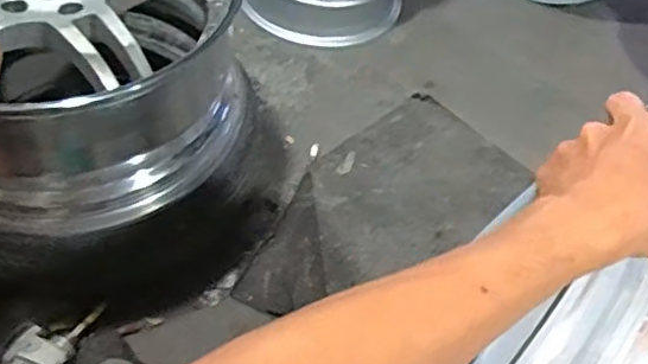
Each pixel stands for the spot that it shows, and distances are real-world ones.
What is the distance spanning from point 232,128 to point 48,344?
37.9cm

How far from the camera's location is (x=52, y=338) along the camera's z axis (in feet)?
2.892

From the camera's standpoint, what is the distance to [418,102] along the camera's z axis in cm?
130.4

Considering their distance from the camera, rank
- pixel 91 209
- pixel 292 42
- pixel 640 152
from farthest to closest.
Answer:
pixel 292 42, pixel 91 209, pixel 640 152

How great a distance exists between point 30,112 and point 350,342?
558mm

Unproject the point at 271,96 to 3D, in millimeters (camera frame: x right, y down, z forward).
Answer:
(-100, -158, 1271)

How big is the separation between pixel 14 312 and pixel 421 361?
75.9 centimetres

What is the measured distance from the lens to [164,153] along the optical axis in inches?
34.78

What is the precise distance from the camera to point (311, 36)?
4.543 ft

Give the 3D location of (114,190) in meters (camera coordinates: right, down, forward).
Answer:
(-0.273, 0.011, 0.883)

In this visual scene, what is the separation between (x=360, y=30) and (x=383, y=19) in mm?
58

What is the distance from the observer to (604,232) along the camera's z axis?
356 mm

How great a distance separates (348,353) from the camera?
0.290m

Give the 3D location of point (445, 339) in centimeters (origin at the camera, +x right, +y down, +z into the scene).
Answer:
(5.4, 7.0, 30.7)

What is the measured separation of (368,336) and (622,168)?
0.627 ft

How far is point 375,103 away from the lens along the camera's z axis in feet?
4.205

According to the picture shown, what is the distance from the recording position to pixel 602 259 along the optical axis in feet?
1.149

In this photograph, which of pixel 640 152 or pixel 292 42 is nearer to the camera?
pixel 640 152

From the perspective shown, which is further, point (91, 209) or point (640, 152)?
point (91, 209)

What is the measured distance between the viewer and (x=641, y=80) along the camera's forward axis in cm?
141.9

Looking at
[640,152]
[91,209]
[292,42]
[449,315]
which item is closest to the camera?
[449,315]

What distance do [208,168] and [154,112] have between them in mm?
144
